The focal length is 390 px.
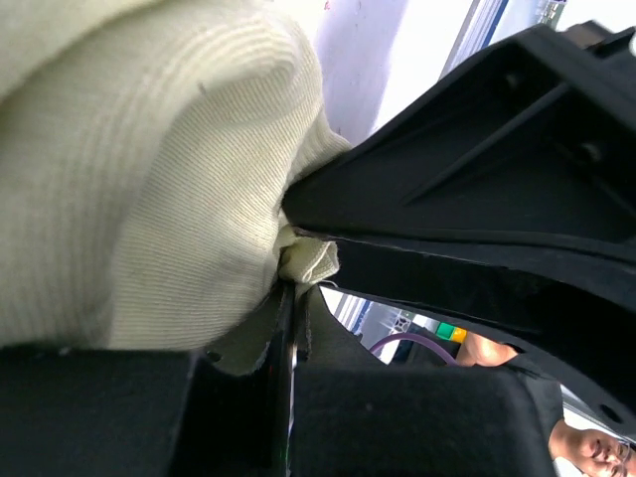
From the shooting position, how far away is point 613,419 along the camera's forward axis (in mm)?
122

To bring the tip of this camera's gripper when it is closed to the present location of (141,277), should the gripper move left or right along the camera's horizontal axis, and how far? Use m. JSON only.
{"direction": "left", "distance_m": 0.029}

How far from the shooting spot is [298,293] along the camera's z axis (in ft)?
0.40

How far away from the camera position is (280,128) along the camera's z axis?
0.308 ft

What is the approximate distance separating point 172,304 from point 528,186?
0.298ft

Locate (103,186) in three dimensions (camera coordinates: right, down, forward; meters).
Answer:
(-0.031, -0.008, 0.055)

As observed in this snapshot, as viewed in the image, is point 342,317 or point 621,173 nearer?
point 621,173

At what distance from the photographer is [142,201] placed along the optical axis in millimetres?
71

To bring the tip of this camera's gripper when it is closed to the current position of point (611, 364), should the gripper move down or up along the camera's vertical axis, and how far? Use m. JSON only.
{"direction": "down", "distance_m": 0.020}

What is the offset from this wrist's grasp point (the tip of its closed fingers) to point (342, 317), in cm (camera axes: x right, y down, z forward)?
(2.6, 4.2, 15.3)

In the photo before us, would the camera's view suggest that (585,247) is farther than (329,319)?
No

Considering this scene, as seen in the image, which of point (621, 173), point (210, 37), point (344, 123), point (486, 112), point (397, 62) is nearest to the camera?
point (210, 37)

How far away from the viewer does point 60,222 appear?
0.05 meters

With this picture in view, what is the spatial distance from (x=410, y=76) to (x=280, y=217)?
117 mm

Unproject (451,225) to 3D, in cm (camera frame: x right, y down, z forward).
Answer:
(3.3, -0.4, 9.6)

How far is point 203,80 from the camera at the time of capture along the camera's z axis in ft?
0.21

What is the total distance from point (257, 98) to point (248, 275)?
5.1cm

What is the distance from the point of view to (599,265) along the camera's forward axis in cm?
8.0

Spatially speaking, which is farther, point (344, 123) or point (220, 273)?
point (344, 123)

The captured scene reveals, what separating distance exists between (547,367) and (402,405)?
12.7 centimetres

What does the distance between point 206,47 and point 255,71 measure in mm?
13

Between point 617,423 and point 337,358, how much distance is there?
0.11m

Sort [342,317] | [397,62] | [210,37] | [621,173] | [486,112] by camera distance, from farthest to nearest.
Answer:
[342,317]
[397,62]
[486,112]
[621,173]
[210,37]

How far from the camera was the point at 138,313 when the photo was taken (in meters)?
0.08

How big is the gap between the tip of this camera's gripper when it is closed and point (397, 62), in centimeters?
10.4

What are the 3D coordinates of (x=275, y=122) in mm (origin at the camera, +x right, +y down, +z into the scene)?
(-10, -28, 91)

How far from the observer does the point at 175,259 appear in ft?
0.28
